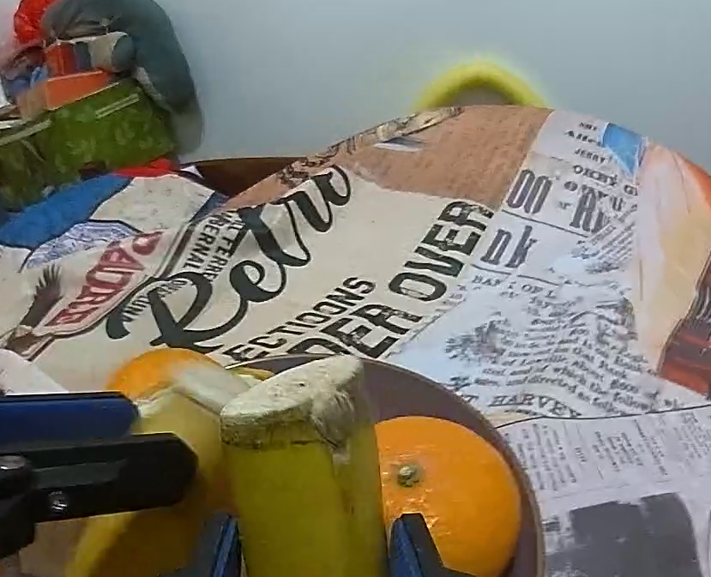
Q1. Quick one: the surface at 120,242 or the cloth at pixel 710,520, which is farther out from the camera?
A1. The surface at 120,242 is more distant.

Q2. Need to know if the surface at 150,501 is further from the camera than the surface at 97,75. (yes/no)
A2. No.

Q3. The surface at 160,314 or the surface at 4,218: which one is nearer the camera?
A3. Should be the surface at 160,314.

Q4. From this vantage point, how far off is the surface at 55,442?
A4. Maybe 10 cm.

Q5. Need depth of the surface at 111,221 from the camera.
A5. The camera is 89 cm from the surface at 111,221.

